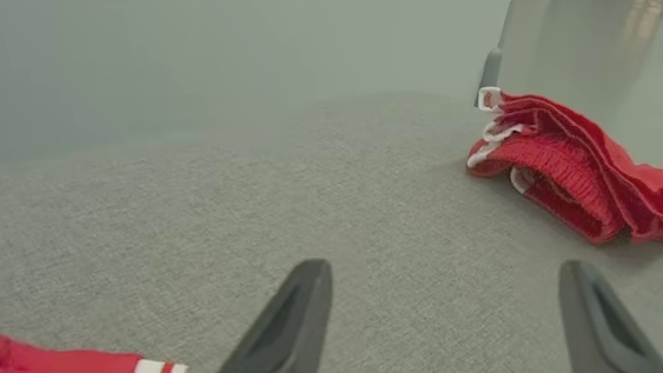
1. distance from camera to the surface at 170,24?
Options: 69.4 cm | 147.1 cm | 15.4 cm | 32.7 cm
69.4 cm
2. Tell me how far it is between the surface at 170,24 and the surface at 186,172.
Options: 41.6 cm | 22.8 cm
41.6 cm
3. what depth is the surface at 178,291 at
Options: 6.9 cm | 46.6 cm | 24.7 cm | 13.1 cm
24.7 cm
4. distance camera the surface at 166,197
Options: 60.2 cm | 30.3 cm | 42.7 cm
30.3 cm
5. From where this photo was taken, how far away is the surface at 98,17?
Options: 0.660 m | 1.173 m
0.660 m
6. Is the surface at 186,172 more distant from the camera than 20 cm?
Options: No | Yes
Yes
